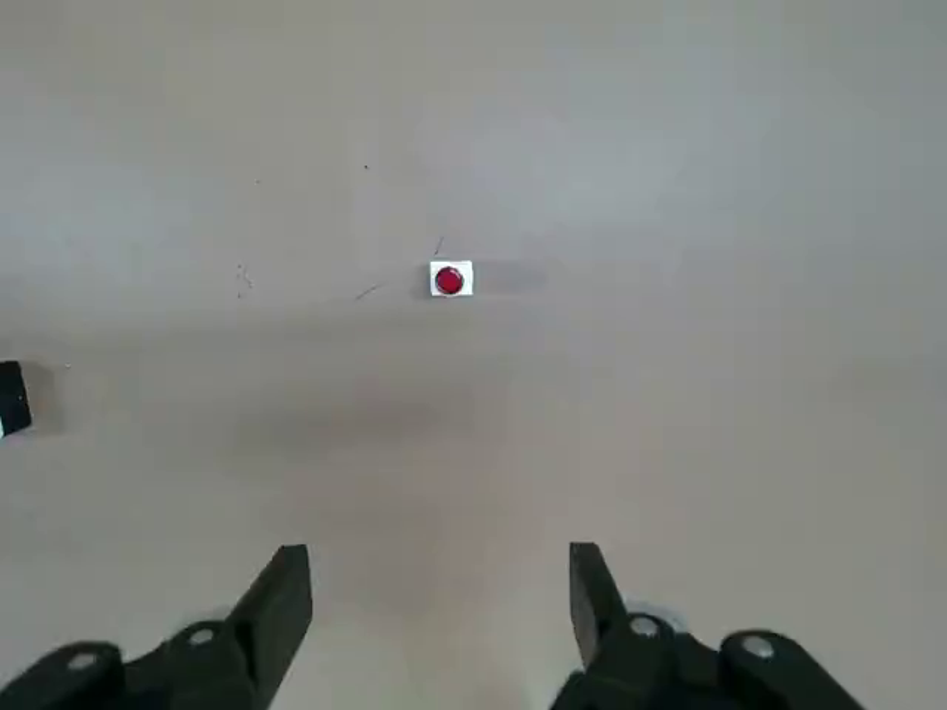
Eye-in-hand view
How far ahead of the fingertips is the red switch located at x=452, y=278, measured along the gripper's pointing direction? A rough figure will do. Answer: 0.33 metres.
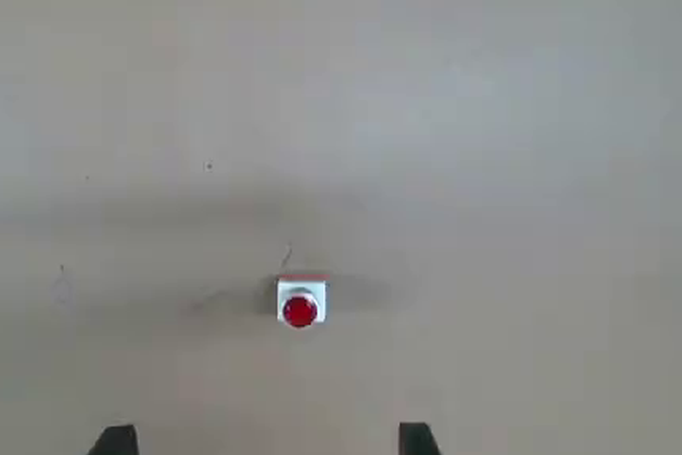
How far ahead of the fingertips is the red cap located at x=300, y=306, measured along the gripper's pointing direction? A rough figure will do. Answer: 0.29 metres.
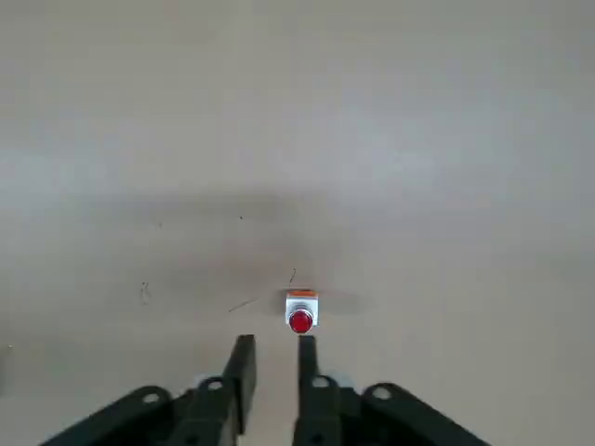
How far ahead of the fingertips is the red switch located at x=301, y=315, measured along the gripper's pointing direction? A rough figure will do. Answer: 0.22 metres.
